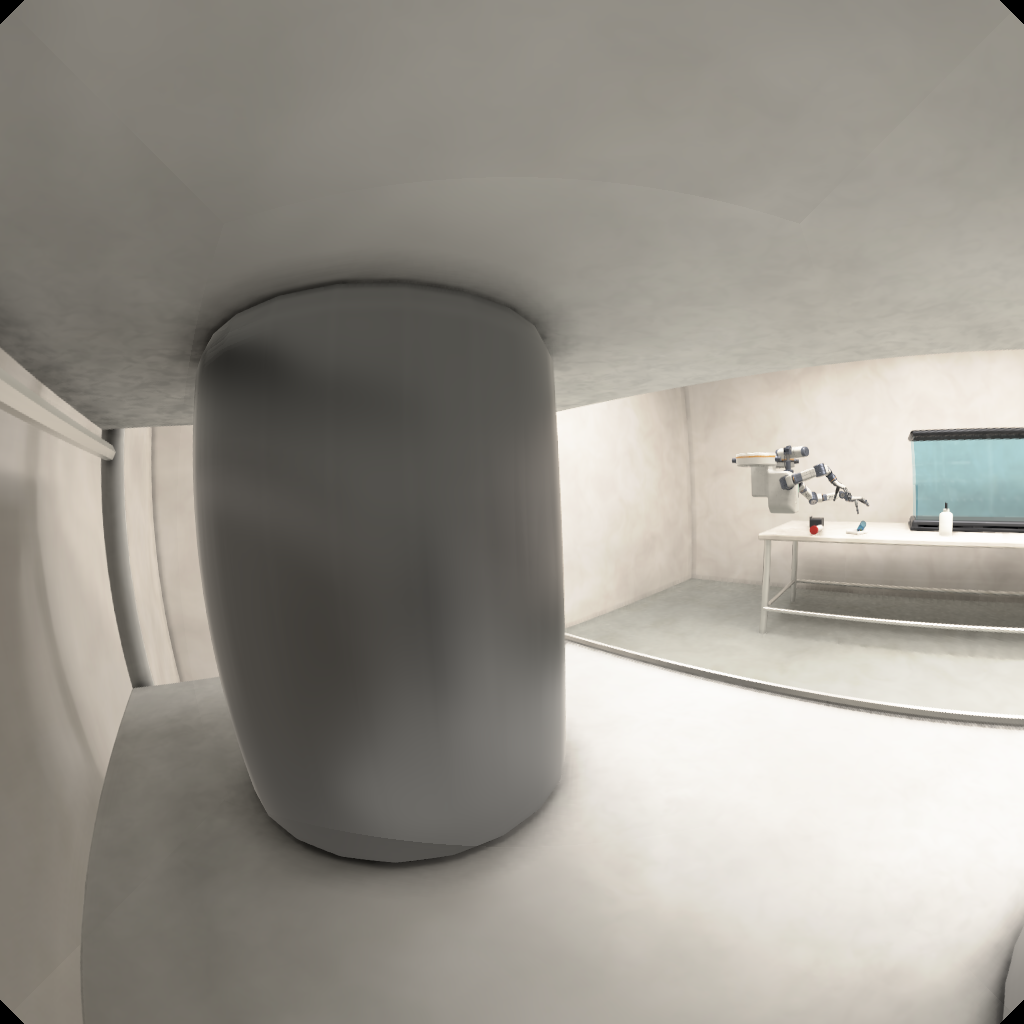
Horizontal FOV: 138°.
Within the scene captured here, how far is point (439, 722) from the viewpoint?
0.28m

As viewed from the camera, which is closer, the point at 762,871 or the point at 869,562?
the point at 762,871

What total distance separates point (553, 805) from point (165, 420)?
0.81 metres

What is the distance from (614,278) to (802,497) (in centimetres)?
503.8

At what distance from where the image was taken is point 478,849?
0.31 meters

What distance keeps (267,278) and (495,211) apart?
0.16 meters

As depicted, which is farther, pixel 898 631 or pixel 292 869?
pixel 898 631

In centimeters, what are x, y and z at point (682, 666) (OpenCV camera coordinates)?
(29.5, 26.7, 66.5)

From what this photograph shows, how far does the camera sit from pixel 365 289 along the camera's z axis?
0.864ft

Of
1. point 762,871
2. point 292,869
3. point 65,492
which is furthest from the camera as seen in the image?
point 65,492

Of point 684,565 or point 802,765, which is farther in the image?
point 684,565

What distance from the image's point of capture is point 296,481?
25.7 centimetres

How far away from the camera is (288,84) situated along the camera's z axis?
0.274 feet

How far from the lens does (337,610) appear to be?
262 millimetres

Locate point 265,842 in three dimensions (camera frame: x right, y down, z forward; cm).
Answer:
(-24.1, 32.3, 27.8)

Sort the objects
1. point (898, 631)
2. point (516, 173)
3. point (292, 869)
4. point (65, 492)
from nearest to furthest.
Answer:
point (516, 173)
point (292, 869)
point (65, 492)
point (898, 631)

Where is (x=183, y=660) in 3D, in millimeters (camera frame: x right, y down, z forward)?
(-1879, 849, 1828)

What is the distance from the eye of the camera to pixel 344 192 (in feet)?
0.53

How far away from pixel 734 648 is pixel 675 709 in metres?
2.85

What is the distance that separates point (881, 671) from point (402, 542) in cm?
320.7

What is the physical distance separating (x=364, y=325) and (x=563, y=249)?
142 millimetres

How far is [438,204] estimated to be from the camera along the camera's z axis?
0.18 meters

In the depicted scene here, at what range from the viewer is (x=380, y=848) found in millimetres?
273
